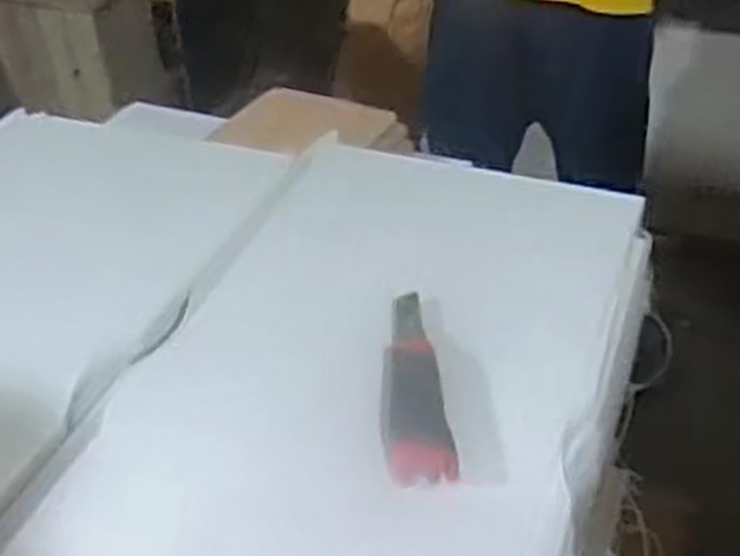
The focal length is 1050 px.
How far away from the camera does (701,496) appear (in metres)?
2.08

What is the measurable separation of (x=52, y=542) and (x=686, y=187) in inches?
68.96

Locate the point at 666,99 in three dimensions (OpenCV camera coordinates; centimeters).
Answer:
(58.2, -34.9, 204.2)

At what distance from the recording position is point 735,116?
2.01 meters

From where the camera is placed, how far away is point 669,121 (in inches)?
81.09

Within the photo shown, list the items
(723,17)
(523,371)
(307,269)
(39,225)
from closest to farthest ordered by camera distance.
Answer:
(523,371) → (307,269) → (39,225) → (723,17)

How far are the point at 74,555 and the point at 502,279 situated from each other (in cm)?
35.9

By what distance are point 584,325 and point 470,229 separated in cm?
13.7

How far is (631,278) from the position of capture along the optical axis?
32.56 inches

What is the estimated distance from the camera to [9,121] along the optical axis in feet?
3.34

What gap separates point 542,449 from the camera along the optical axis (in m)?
0.66

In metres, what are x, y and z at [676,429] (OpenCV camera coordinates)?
(0.627, 0.311, 2.130)

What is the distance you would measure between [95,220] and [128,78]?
1.04 metres

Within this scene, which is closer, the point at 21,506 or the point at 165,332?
the point at 21,506

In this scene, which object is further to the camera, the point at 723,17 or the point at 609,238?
the point at 723,17

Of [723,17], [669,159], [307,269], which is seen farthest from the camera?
[669,159]

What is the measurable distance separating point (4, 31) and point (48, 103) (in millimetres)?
159

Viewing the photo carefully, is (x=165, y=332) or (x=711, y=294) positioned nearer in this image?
(x=165, y=332)

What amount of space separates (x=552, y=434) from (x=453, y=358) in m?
0.09

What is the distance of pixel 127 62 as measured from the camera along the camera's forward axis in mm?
2070

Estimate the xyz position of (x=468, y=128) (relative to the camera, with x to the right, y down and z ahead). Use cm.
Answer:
(17.4, -26.3, 183.9)

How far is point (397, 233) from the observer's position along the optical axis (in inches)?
32.71

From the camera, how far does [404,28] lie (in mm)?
2352
